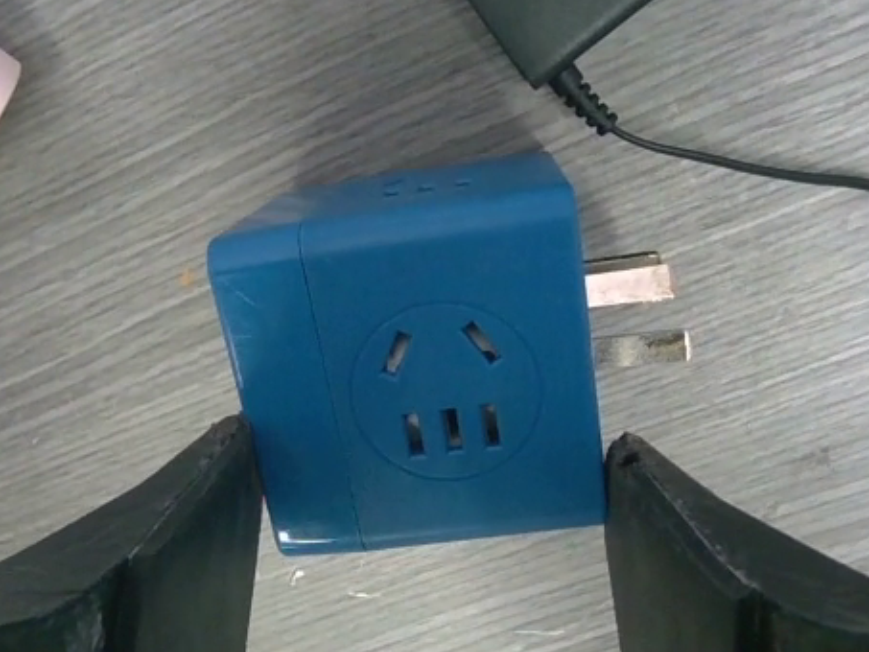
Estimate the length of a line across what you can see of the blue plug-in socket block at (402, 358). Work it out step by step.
True span ≈ 5.8 cm
Edges: (234, 377), (589, 337)
Apparent span = √((589 - 234)² + (377 - 337)²) = 357 px
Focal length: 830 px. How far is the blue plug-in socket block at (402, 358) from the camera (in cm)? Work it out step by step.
Distance from the camera = focal length × true span / apparent span = 830 × 5.8 / 357 = 13.5 cm
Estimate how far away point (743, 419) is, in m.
0.20
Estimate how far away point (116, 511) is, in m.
0.10
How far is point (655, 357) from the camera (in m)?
0.19
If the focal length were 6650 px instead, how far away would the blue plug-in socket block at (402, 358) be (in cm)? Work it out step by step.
Distance from the camera = focal length × true span / apparent span = 6650 × 5.8 / 357 = 108.0 cm
